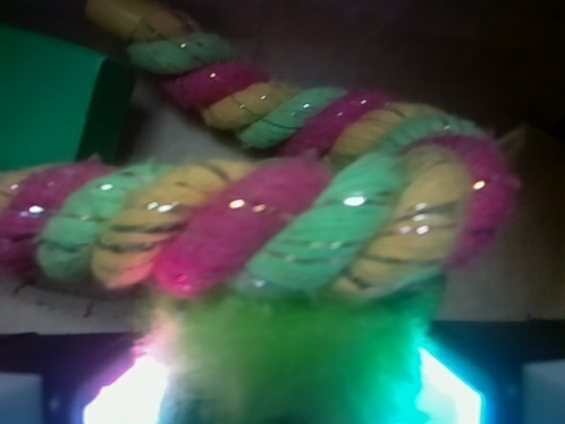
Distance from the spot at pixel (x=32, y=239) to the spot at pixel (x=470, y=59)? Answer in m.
I'd say 0.104 m.
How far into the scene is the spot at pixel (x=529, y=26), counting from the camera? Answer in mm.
Roughly 83 mm.
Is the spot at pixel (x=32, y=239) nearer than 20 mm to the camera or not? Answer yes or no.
no
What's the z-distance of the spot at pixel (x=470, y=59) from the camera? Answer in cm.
It's roughly 9.0 cm from the lens.
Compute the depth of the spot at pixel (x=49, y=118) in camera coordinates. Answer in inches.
2.5 in or so.
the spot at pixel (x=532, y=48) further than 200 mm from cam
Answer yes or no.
no
